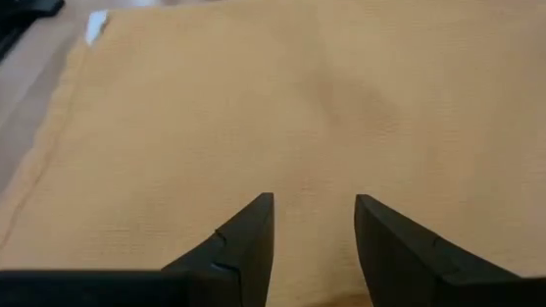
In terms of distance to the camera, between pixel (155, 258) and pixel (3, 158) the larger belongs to pixel (3, 158).
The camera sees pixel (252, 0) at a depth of 27.3 cm.
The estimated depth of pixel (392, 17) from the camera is 22.9 cm.
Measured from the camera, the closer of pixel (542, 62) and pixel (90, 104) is pixel (542, 62).
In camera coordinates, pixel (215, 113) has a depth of 20.0 cm.
